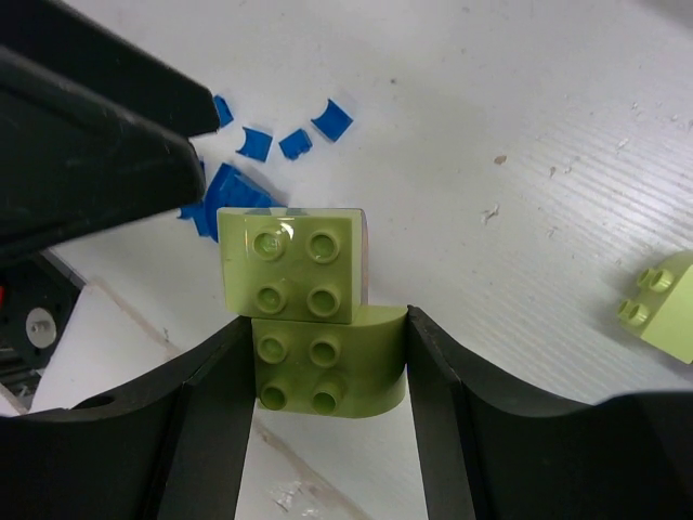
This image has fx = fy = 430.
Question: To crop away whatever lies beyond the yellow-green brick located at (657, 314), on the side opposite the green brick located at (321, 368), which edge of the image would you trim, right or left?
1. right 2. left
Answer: 1

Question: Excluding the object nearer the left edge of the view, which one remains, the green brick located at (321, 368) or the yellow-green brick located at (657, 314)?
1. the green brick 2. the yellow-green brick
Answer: 2

